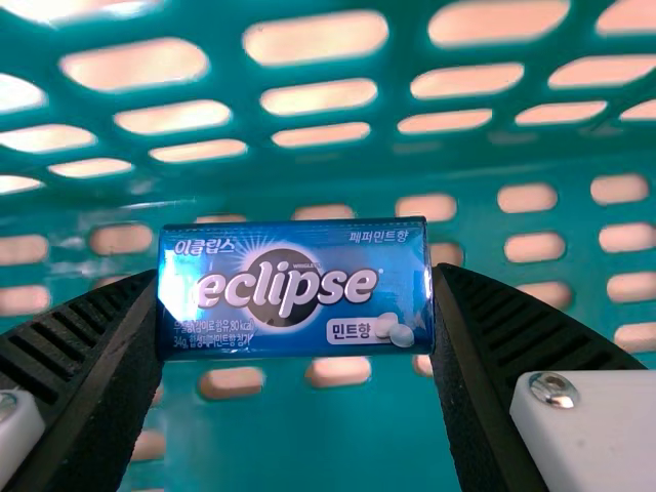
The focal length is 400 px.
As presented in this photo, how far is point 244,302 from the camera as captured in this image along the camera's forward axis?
0.10 metres

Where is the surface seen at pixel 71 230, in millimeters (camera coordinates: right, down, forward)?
(-93, -3, 143)

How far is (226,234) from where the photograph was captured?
4.19 inches

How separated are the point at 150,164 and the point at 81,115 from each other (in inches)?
1.14

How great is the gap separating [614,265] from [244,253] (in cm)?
13.3

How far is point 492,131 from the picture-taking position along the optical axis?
117 mm

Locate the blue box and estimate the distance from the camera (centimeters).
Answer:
(295, 290), 10.4 centimeters

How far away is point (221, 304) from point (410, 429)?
0.08 metres

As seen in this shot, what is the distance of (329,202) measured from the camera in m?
0.14

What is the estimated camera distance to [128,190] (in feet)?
0.43

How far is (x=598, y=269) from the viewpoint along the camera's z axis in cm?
14.5

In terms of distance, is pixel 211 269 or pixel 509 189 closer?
pixel 211 269

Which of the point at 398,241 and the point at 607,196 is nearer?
the point at 398,241

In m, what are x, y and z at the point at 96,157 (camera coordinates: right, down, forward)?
(-0.062, -0.022, 0.107)

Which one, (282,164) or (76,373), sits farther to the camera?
(282,164)

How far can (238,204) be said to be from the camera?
0.14 meters

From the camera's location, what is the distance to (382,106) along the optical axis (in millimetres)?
97

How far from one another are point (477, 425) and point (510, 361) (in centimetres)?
1.7
